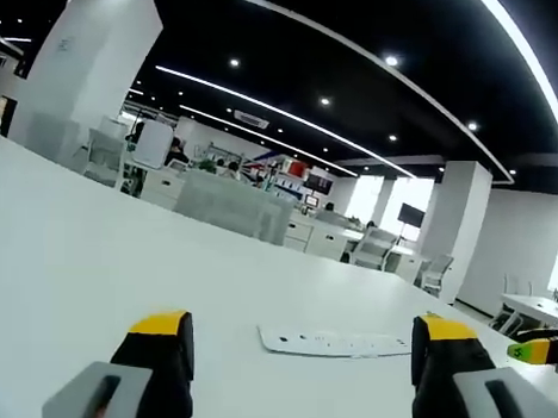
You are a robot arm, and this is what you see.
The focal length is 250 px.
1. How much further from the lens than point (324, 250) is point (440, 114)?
About 0.66 m
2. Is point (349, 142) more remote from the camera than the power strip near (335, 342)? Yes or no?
Yes
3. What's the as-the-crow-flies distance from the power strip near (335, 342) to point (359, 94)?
About 3.94 m
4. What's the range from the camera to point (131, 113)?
About 4.60 m
